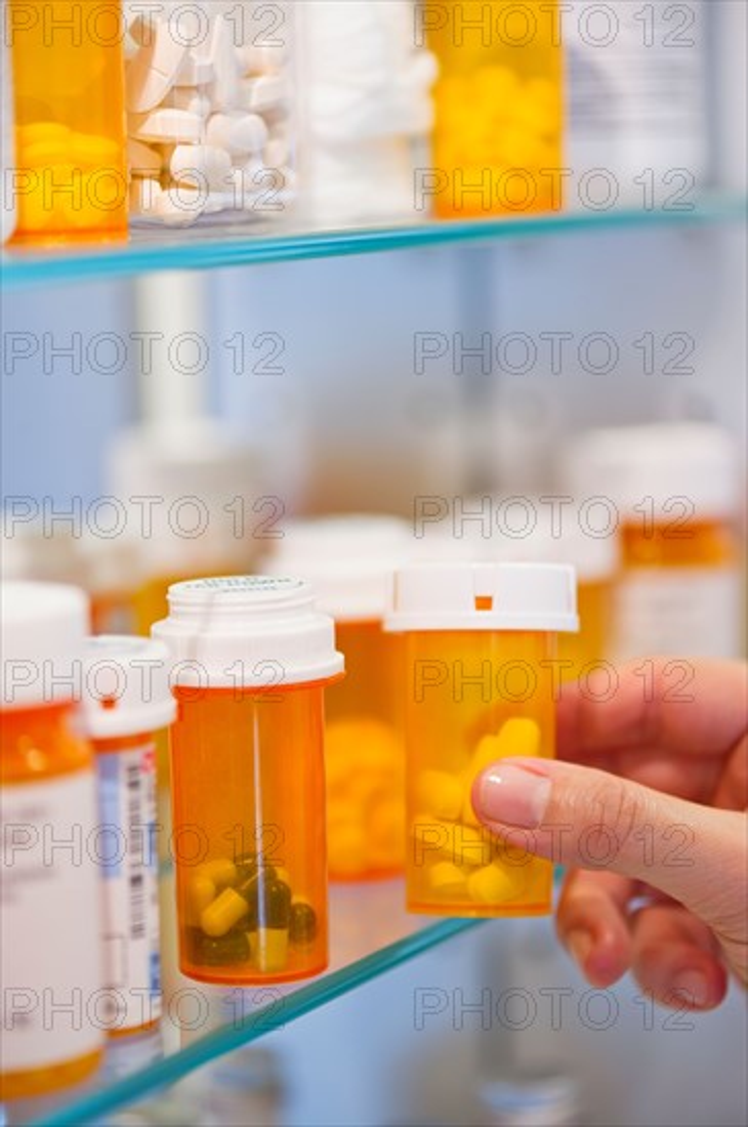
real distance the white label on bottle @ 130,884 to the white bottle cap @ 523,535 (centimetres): 23.1
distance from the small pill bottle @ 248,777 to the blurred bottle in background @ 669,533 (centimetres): 23.7
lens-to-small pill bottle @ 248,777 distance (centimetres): 54.7
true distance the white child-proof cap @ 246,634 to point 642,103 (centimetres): 24.4
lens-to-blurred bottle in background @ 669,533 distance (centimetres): 75.5
